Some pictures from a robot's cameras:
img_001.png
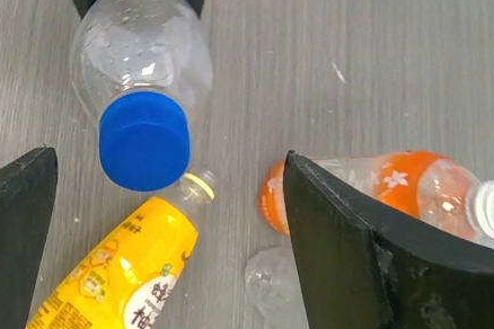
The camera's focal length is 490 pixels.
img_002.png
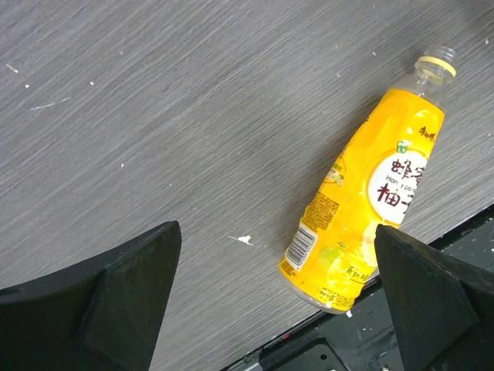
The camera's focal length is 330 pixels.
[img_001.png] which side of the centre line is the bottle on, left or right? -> Left.
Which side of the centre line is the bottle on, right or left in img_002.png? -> Right.
